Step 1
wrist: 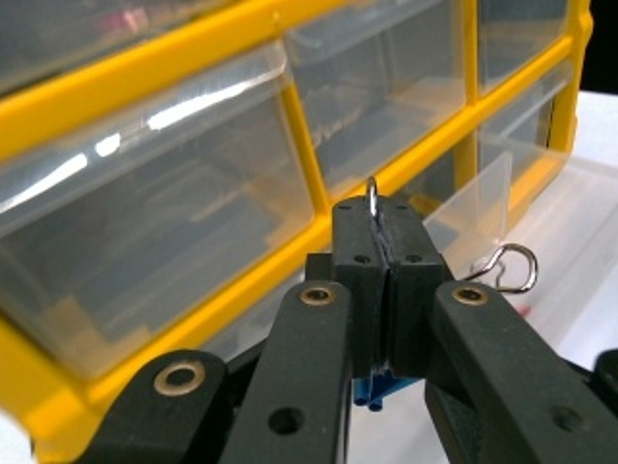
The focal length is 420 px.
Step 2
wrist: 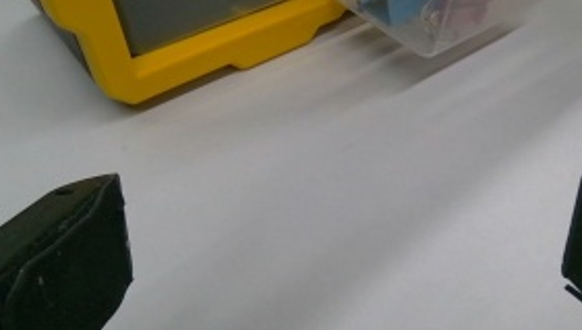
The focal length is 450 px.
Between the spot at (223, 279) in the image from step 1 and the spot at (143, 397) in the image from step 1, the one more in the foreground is the spot at (143, 397) in the image from step 1.
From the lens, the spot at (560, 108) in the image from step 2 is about 238 millimetres away.
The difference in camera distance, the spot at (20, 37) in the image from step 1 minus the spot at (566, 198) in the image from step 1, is -102 millimetres.
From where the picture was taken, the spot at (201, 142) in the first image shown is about 151 millimetres away.
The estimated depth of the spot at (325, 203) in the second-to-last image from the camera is 195 millimetres.
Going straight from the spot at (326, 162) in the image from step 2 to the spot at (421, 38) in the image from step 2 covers 86 millimetres.
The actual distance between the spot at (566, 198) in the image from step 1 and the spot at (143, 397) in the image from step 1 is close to 228 millimetres.
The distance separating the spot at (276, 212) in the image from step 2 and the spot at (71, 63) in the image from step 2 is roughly 164 millimetres.
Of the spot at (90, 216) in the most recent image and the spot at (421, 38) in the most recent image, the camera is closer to the spot at (90, 216) in the most recent image.
